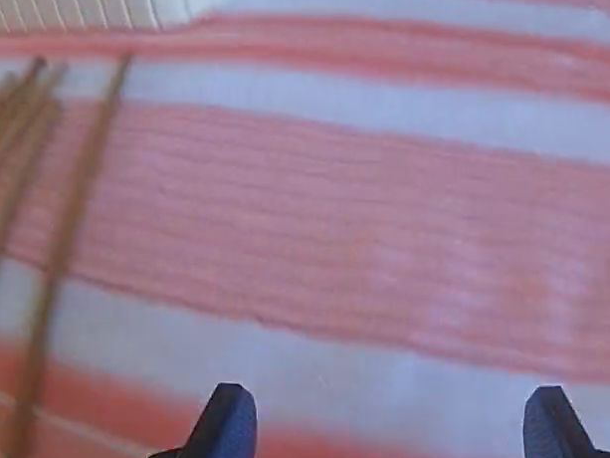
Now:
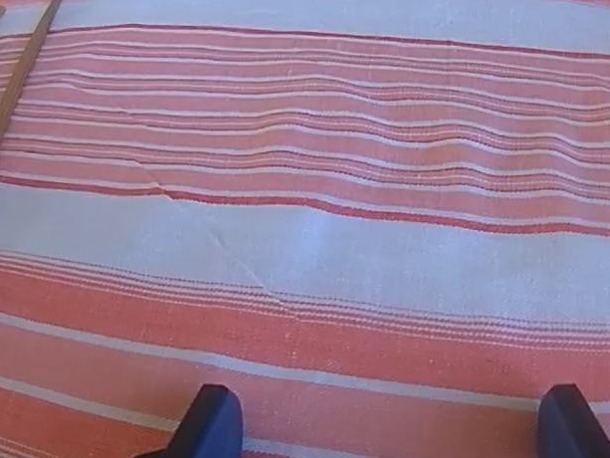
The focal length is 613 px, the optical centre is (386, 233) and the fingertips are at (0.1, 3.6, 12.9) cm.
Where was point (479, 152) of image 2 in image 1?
[560, 287]
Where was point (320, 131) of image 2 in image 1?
[408, 254]
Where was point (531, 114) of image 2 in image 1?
out of view
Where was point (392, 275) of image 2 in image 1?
[478, 421]
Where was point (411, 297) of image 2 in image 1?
[493, 445]
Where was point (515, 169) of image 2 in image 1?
[594, 307]
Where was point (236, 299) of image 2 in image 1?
[331, 438]
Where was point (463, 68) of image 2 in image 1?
[547, 185]
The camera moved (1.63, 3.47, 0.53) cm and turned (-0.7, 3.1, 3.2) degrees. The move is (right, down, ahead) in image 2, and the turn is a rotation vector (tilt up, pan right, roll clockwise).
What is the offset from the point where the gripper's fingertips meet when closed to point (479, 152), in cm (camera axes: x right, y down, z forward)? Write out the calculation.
In image 1: (560, 287)
Lens distortion: small
Corrected for the turn = (560, 287) rotated by (0.7, -3.1, -3.2) degrees = (527, 270)
Disparity in y = 270 - 152 = 118 px
Pixels from centre = 270 - 233 = 37 px
Depth = (focal length · move down - pixels from centre · move ahead) / disparity = (613 · 3.47 - 37 · 0.53) / 118 = (2127.11 - 19.61) / 118 = 2107.5 / 118 = 17.9 cm
Right of the camera = (x - centre x) · depth / focal length = (479 - 386) · 17.9 / 613 = 2.7 cm
Down from the camera = (y - centre y) · depth / focal length = (152 - 233) · 17.9 / 613 = -2.4 cm
Offset = (right, down, depth) - fingertips = (2.7, -2.4, 17.9) - (0.1, 3.6, 12.9) = (2.6, -6.0, 5.0) cm
If I closed now, would that point be between the fingertips? no
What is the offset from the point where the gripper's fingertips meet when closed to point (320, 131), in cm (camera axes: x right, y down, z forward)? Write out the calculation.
In image 1: (408, 254)
Lens distortion: small
Corrected for the turn = (408, 254) rotated by (0.7, -3.1, -3.2) degrees = (376, 246)
Disparity in y = 246 - 131 = 115 px
Pixels from centre = 246 - 233 = 13 px
Depth = (focal length · move down - pixels from centre · move ahead) / disparity = (613 · 3.47 - 13 · 0.53) / 115 = (2127.11 - 6.89) / 115 = 2120.22 / 115 = 18.4 cm
Right of the camera = (x - centre x) · depth / focal length = (320 - 386) · 18.4 / 613 = -2.0 cm
Down from the camera = (y - centre y) · depth / focal length = (131 - 233) · 18.4 / 613 = -3.1 cm
Offset = (right, down, depth) - fingertips = (-2.0, -3.1, 18.4) - (0.1, 3.6, 12.9) = (-2.1, -6.7, 5.5) cm
If I closed now, would that point be between the fingertips? no
